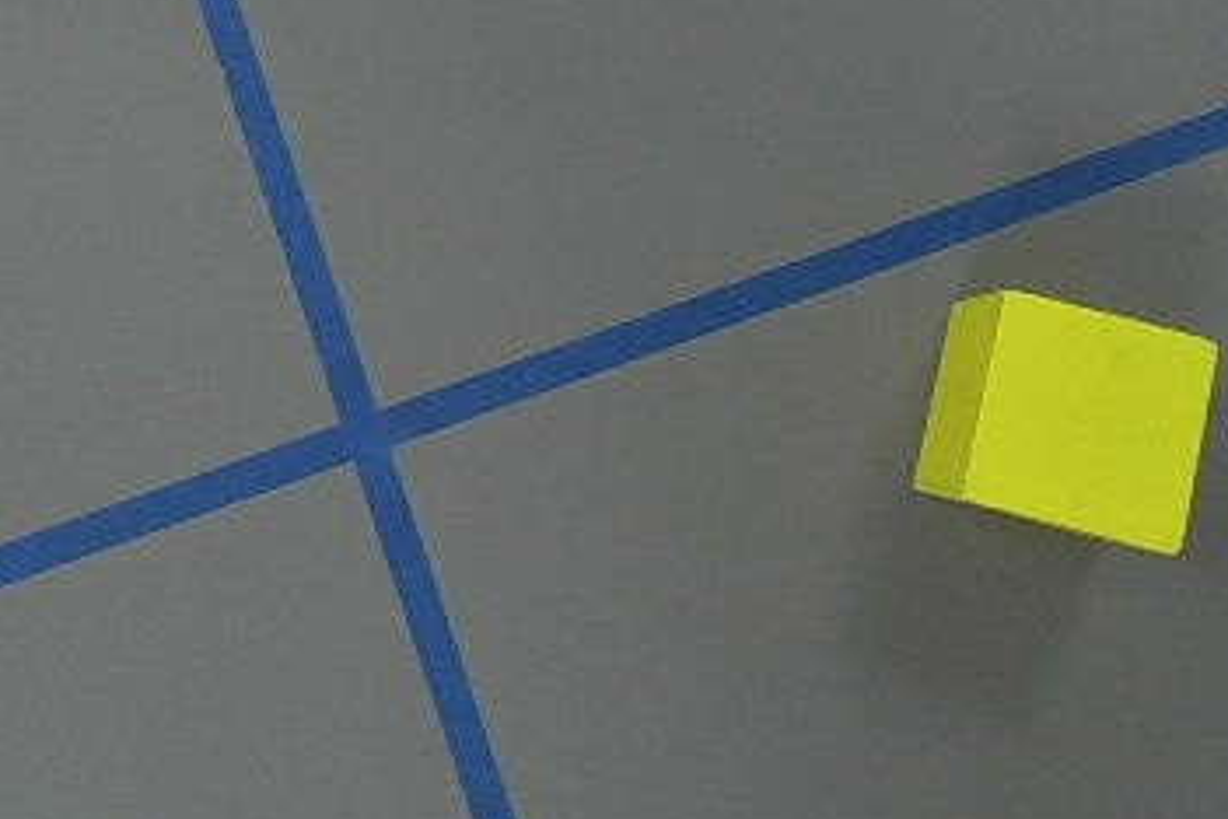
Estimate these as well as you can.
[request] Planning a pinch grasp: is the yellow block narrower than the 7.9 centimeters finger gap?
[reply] Yes
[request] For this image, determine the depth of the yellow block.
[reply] 36.6 centimeters
